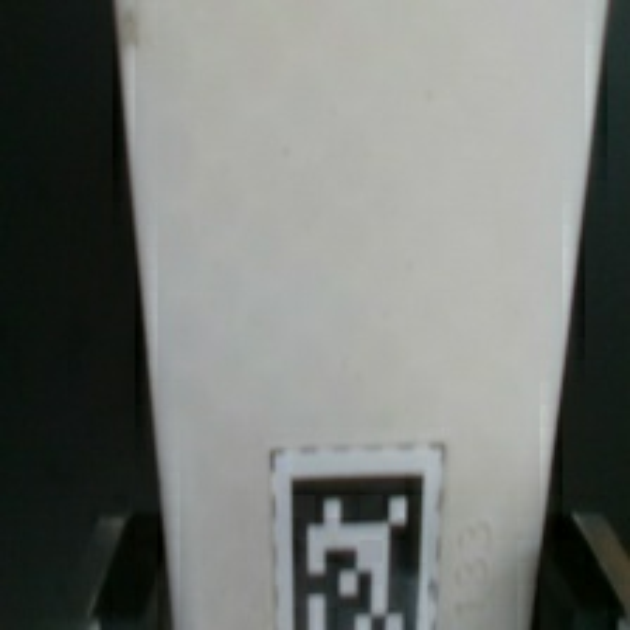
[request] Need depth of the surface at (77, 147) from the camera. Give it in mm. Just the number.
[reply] 216
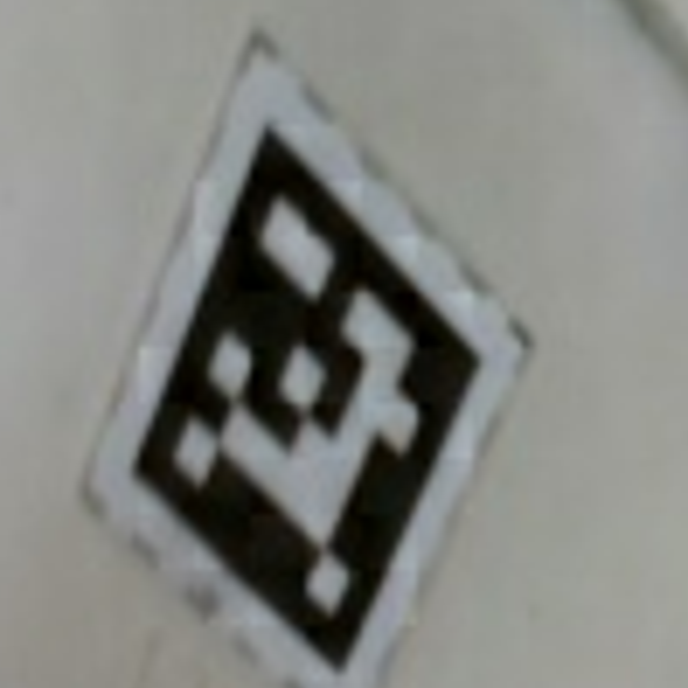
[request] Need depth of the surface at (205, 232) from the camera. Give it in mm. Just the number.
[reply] 81
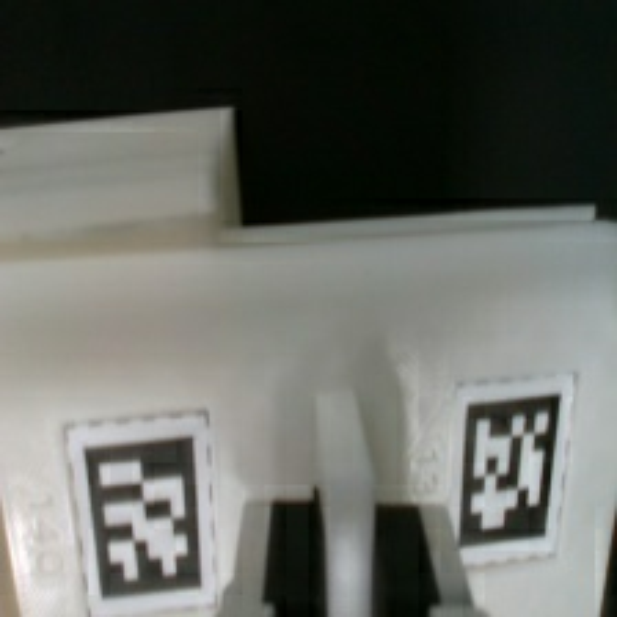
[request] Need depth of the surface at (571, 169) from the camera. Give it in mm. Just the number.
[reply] 139
